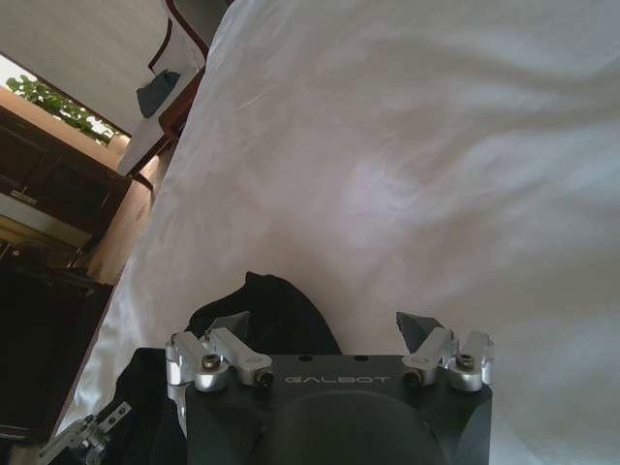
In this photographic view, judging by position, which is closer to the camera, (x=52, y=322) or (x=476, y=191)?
(x=476, y=191)

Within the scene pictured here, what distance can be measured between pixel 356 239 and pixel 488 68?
0.521 ft

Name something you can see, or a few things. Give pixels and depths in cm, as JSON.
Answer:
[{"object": "clothes", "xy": [272, 310], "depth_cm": 30.7}]

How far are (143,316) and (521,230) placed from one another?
46.3 centimetres

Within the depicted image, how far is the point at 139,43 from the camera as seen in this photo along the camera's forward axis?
11.053ft

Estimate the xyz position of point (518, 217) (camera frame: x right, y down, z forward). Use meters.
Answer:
(0.118, -0.011, 0.209)

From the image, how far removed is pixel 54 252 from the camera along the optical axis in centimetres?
451.6

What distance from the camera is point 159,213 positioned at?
72.8 cm

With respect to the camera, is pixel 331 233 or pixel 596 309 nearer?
pixel 596 309

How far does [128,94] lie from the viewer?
150.09 inches

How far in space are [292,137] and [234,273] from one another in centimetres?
17.6

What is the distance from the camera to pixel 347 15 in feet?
1.662

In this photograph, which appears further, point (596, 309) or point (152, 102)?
point (152, 102)

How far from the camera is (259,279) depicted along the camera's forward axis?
0.333 m

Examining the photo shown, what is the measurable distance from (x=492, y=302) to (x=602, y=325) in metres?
0.048

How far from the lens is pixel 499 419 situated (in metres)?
0.165

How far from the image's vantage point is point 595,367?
15.0cm

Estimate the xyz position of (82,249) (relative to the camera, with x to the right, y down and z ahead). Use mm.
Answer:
(-2766, 162, 4692)
